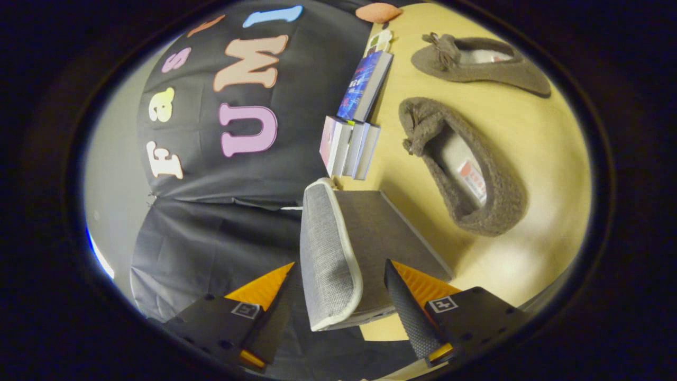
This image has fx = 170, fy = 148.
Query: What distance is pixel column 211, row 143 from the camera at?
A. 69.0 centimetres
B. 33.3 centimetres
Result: A
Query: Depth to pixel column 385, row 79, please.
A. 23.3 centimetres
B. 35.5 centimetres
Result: B
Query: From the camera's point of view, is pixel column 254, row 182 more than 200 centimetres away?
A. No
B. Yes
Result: A
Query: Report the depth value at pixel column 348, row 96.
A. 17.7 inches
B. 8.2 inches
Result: A
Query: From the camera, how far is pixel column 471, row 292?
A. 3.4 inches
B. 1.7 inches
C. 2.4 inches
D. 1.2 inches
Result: C
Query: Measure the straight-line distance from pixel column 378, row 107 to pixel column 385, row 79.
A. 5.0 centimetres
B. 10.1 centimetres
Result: B
